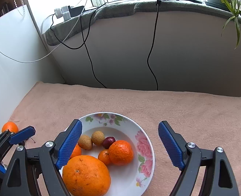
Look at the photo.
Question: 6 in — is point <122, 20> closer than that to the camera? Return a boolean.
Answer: False

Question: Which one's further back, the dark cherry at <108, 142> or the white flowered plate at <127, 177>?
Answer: The dark cherry.

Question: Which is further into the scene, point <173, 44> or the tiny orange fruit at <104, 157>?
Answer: Point <173, 44>.

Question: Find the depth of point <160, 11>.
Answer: About 8.4 in.

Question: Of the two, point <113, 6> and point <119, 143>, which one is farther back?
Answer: Point <113, 6>.

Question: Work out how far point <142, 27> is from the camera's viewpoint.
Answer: About 10.4 in.

